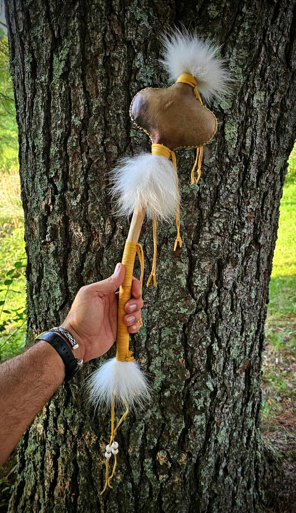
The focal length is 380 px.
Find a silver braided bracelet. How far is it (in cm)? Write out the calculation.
Position in the image: (68, 339)
Endpoints: (59, 326), (82, 365)
Apparent size = √((82 − 59)² + (365 − 326)²) = 45 px
Actual size ≈ 6.4 cm
Depth = focal length × actual size / apparent size = 380 × 6.4 / 45 = 54.0 cm
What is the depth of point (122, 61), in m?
0.529
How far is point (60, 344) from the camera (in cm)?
53.4
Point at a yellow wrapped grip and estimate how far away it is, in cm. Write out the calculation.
Position in the image: (125, 297)
Endpoints: (120, 361), (131, 241)
Apparent size = √((131 − 120)² + (361 − 241)²) = 121 px
Actual size ≈ 16.9 cm
Depth = focal length × actual size / apparent size = 380 × 16.9 / 121 = 53.1 cm
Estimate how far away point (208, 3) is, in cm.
51.3
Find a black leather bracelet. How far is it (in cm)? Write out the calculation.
Position in the image: (62, 352)
Endpoints: (47, 331), (76, 373)
Apparent size = √((76 − 47)² + (373 − 331)²) = 51 px
Actual size ≈ 7.1 cm
Depth = focal length × actual size / apparent size = 380 × 7.1 / 51 = 52.9 cm
